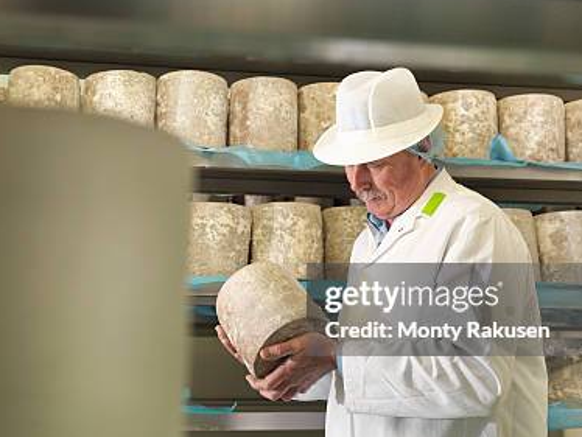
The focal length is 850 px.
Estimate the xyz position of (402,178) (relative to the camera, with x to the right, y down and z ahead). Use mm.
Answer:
(269, -99, 2080)

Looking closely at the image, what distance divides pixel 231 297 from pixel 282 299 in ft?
0.34

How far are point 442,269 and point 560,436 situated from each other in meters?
1.30

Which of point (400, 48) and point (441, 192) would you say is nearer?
point (400, 48)

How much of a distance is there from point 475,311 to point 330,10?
1.76m

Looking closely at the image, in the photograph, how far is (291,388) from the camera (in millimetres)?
1989

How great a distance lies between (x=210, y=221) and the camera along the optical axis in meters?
2.24

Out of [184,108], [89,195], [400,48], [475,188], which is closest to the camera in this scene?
[89,195]

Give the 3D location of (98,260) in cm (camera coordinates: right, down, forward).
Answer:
(-5, 1, 23)

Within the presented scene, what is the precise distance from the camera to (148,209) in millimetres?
242

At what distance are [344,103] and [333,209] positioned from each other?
417mm

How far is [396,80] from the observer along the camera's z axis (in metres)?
2.08

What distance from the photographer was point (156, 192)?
24 centimetres

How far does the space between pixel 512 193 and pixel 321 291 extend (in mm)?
969

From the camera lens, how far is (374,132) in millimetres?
2051

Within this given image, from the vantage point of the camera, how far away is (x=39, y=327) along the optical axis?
225mm

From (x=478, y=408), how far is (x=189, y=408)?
859mm

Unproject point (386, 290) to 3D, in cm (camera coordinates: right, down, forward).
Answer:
(24, 18, 214)

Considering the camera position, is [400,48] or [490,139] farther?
[490,139]

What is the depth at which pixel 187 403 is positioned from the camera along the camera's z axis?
7.90ft

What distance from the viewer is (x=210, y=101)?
7.56 feet

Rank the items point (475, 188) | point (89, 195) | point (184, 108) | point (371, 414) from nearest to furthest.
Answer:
point (89, 195) → point (371, 414) → point (184, 108) → point (475, 188)
